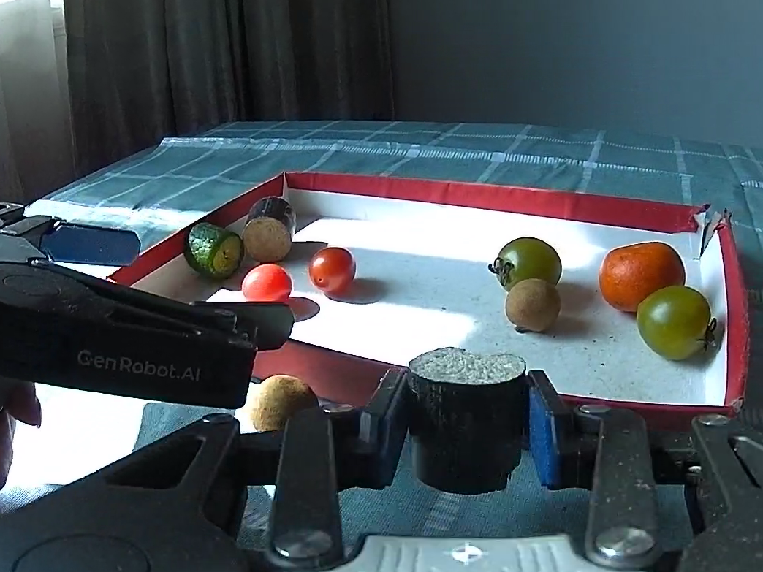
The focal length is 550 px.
1. Viewed upside down, would the brown round fruit seen at (533, 300) look higher in the photo than the dark cut cylinder seen at (468, 412)?
no
2. Which side of the brown round fruit seen at (533, 300) do I nudge, right or left, so it ends up closer to the middle of the image?
right
3. If the photo is cropped starting at the upper edge, would the brown round fruit seen at (533, 300) be removed before the dark cut cylinder seen at (468, 412)?
yes
